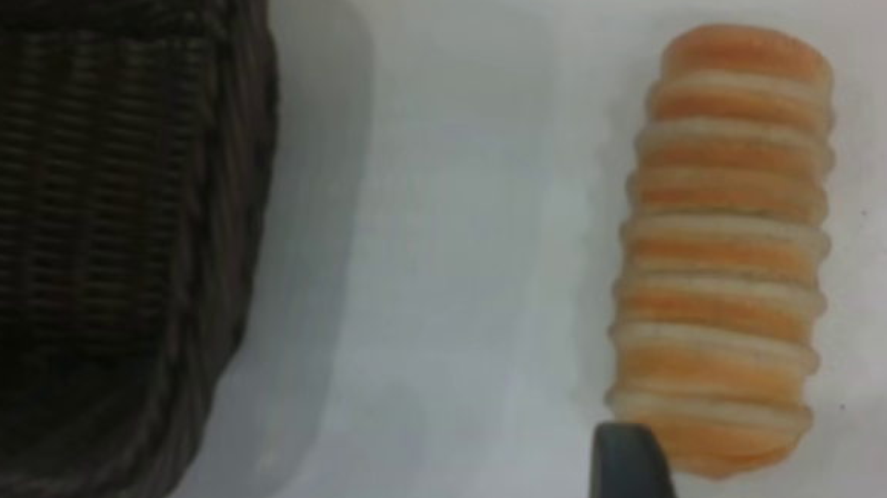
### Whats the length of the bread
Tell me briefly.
Roughly 14.2 centimeters at its longest.

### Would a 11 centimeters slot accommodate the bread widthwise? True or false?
True.

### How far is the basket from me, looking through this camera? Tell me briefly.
I'd say 35.6 centimeters.

